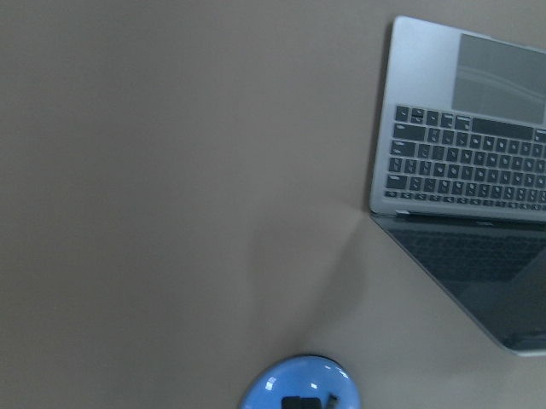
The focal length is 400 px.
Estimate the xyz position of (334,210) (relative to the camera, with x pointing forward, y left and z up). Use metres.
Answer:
(0.430, -0.067, -0.005)

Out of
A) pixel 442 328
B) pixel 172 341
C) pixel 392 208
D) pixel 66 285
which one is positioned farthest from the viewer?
pixel 442 328

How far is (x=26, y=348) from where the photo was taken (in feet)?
1.197

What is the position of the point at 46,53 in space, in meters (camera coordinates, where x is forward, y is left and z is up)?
(0.341, 0.196, 0.132)

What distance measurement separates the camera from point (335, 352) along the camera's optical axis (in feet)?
1.487

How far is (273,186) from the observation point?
0.409 m

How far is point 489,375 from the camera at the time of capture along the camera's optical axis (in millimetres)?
520

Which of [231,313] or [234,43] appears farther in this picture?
[231,313]

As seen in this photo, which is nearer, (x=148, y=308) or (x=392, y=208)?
(x=148, y=308)

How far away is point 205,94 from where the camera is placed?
0.380m

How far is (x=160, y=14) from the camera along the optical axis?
0.362m

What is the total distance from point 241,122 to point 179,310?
0.199m

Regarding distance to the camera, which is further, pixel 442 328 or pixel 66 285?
pixel 442 328

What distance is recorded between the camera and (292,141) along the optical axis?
1.339 feet

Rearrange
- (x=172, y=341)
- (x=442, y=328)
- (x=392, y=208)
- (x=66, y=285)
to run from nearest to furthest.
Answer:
(x=66, y=285), (x=172, y=341), (x=392, y=208), (x=442, y=328)

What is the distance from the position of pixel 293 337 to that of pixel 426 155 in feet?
0.824

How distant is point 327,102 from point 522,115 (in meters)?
0.252

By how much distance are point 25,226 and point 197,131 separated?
17.6 cm

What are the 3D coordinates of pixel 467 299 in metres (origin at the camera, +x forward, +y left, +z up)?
(0.296, -0.145, -0.070)

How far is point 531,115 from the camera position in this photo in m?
0.479

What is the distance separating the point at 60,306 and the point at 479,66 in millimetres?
509

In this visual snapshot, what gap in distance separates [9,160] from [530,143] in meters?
0.563

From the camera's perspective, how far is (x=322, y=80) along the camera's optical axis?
1.341ft
